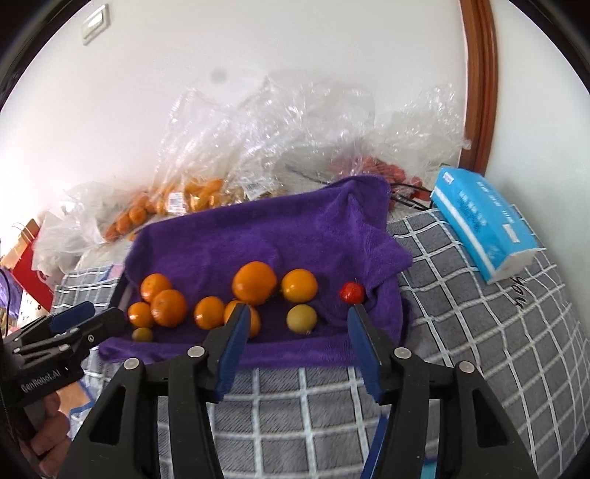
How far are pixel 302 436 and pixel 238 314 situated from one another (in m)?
0.127

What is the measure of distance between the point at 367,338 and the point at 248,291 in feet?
0.467

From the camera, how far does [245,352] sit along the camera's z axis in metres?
0.165

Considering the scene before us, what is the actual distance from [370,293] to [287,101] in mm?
326

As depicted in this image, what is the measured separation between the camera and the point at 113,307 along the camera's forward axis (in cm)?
19.8

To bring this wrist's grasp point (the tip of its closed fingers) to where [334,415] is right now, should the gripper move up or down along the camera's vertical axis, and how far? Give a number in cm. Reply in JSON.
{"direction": "down", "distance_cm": 9.5}

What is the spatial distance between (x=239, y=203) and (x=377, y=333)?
270mm

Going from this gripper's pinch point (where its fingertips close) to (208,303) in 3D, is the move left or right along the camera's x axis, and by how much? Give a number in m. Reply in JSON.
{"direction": "left", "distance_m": 0.090}

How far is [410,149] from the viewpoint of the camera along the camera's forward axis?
33.2cm

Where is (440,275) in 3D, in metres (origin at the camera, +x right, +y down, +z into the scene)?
(0.155, 0.027, 0.215)

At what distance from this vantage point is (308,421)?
0.145 metres

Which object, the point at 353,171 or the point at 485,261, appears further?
the point at 353,171

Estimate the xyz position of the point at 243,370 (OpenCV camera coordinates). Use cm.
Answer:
(-5.1, 11.0, 18.5)

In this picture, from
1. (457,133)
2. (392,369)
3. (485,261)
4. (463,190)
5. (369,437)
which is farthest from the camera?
(457,133)

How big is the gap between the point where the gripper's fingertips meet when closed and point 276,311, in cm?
9.6

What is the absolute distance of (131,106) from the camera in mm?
302

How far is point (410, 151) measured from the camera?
1.094 ft

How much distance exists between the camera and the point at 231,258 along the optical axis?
11.02 inches

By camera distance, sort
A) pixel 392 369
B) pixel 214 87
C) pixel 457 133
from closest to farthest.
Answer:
pixel 392 369, pixel 457 133, pixel 214 87

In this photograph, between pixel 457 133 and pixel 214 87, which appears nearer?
pixel 457 133

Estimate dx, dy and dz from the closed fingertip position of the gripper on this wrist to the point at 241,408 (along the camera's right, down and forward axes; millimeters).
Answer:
(-51, 100, 29)

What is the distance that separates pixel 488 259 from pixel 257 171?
1.061ft

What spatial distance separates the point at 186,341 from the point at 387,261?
217 mm

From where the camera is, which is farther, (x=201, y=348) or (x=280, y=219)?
(x=280, y=219)

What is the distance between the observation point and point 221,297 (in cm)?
23.9

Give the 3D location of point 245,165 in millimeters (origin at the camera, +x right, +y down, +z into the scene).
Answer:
(-81, -128, 315)

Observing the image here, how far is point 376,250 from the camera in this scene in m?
0.212
